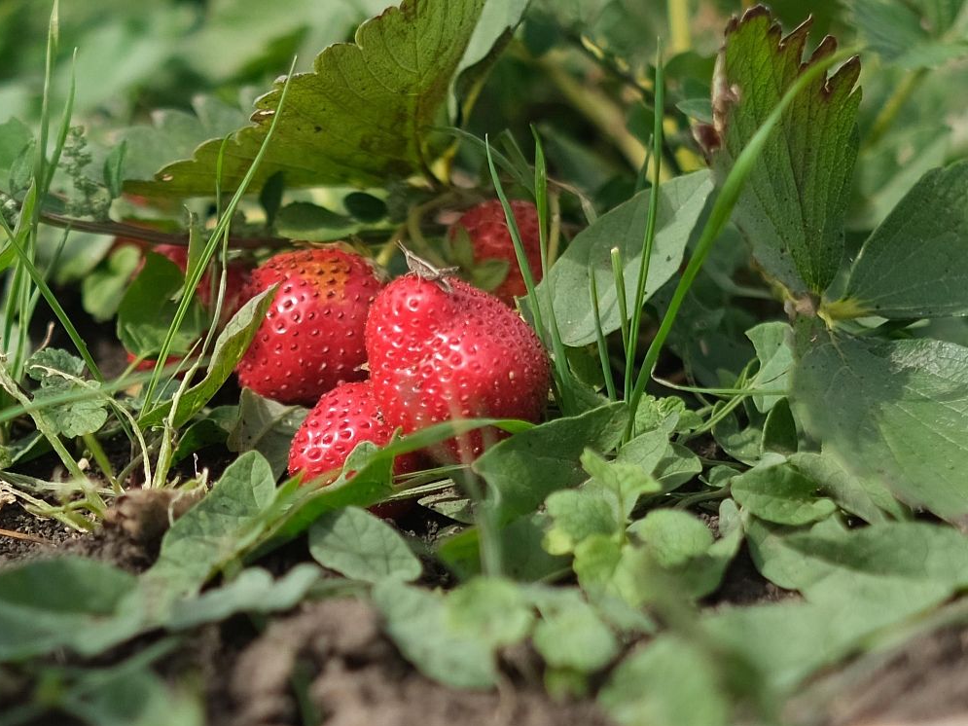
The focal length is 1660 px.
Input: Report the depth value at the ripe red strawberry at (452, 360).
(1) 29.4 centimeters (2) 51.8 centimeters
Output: (1)
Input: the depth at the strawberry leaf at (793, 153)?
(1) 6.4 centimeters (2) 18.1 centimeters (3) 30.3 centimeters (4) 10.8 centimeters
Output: (3)
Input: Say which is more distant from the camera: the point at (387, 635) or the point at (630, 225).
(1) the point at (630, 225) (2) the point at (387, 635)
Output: (1)
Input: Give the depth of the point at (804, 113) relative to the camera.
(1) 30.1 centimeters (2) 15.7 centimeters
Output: (1)
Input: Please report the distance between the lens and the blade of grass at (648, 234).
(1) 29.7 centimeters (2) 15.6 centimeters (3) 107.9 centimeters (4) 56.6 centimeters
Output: (1)
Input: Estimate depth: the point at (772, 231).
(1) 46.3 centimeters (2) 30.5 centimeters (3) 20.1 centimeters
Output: (2)
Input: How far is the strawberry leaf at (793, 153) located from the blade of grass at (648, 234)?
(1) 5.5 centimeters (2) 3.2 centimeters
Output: (2)
